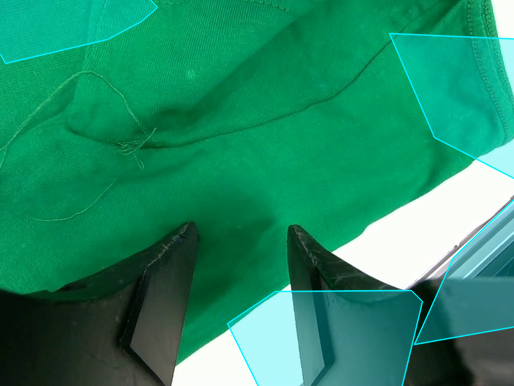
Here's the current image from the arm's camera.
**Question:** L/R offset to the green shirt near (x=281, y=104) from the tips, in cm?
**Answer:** right 1.9 centimetres

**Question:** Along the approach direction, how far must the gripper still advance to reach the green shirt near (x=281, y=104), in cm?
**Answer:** about 4.5 centimetres

